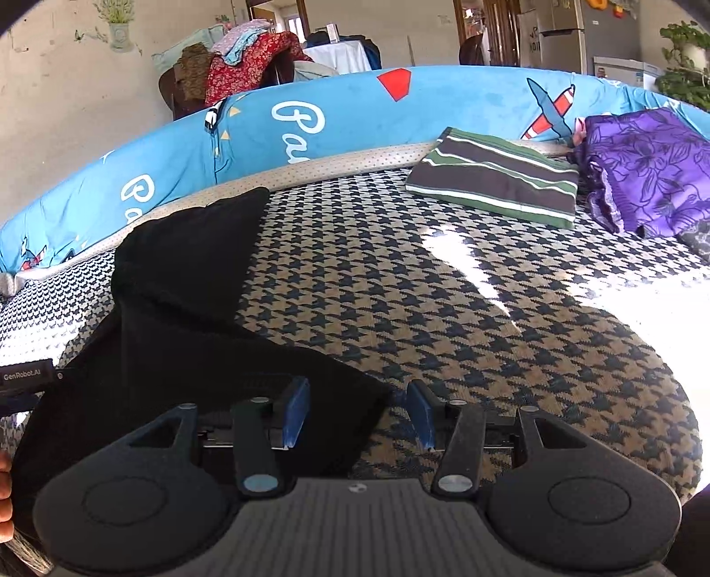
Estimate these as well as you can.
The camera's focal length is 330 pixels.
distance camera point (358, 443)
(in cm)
I'd estimate 16.8 cm.
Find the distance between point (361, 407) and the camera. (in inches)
Roughly 7.1 in from the viewpoint.
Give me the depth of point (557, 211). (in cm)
The depth is 27.8 cm.
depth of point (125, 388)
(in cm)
About 21.2 cm.
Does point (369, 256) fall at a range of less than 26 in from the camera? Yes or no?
Yes
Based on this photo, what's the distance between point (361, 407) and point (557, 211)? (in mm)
Approximately 268 mm.
